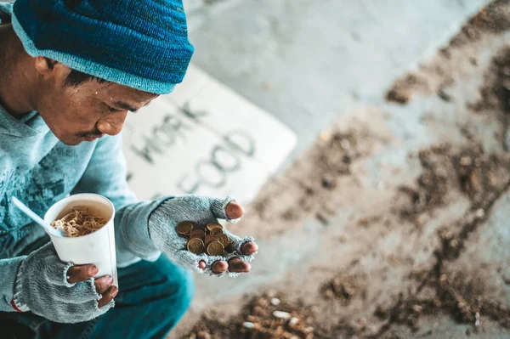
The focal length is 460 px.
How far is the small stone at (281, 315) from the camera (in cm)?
247.5
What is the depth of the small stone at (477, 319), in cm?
266.3
